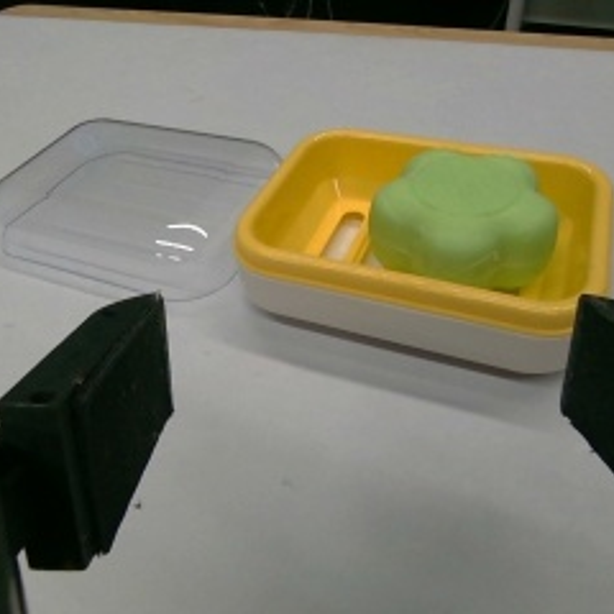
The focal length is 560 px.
Which way do you tap the green flower-shaped soap, right or left in this view, to open the gap between it and the lid?
right

To start with the leftmost of the two items in the image, which should the arm pick up, the lid or the green flower-shaped soap?
the lid

